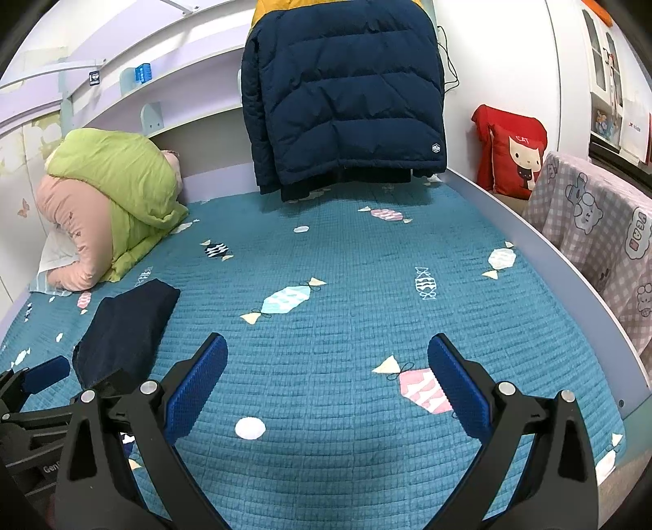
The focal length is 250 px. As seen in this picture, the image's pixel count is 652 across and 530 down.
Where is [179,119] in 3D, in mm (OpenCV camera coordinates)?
(-647, -644, 833)

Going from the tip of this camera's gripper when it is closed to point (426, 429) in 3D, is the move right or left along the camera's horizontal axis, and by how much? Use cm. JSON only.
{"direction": "right", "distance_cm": 12.6}

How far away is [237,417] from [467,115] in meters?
1.304

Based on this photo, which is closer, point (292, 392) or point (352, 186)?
point (292, 392)

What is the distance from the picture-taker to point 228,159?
98.3cm

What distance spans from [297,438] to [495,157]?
1199mm

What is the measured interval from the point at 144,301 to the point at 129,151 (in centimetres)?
56.6

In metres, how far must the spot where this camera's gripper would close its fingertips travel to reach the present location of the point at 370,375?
0.251

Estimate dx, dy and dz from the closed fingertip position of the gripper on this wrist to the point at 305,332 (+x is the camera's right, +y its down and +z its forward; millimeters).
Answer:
(-37, 75, 293)

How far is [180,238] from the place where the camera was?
80.1 centimetres

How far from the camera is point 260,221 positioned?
0.819m

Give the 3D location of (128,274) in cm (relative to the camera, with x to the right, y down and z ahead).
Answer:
(-65.3, 2.5, 64.5)

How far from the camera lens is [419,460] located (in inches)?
8.76

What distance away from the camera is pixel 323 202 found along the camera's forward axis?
0.875 meters

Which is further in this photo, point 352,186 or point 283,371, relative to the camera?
point 352,186

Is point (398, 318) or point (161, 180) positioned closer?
point (398, 318)

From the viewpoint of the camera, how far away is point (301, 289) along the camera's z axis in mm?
516

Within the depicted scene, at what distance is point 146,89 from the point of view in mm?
707

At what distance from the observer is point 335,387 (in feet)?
1.077

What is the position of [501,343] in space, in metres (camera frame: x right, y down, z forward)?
(0.289, 0.128, 0.332)

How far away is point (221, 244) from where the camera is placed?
72.6cm

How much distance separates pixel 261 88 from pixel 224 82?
0.428m

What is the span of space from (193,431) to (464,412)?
14.36 inches

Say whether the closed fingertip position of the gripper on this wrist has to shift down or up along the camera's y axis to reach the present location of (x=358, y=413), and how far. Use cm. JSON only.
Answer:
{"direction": "down", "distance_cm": 15.7}

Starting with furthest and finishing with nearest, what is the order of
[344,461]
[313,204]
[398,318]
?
[313,204] > [398,318] > [344,461]

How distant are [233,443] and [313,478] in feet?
0.387

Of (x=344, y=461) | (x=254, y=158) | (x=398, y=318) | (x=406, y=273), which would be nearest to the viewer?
(x=344, y=461)
